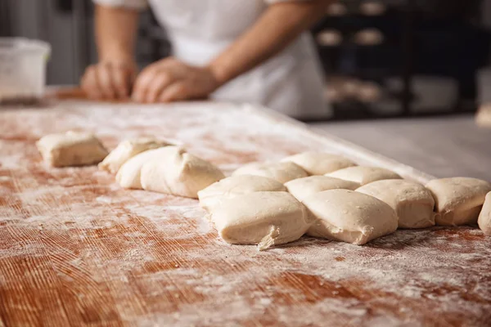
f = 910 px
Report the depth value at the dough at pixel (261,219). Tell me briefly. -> Depth: 932 mm.
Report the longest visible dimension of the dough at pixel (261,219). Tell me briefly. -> Estimated 100 mm.
